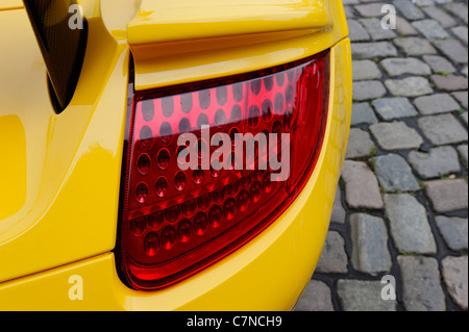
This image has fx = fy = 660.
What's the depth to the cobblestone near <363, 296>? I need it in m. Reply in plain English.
About 1.57 metres from the camera.

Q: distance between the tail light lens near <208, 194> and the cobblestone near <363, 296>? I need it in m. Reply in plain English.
Close to 0.72 metres.

